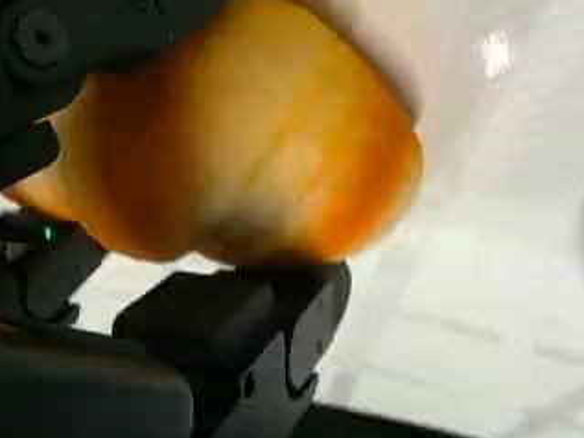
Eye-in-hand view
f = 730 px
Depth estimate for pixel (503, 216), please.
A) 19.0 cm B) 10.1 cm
A
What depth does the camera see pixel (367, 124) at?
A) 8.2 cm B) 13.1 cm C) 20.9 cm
B
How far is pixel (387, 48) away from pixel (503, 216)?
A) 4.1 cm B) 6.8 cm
B
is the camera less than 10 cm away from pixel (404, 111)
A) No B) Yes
A
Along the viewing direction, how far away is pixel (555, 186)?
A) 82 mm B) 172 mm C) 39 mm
B
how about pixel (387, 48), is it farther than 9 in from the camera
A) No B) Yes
A
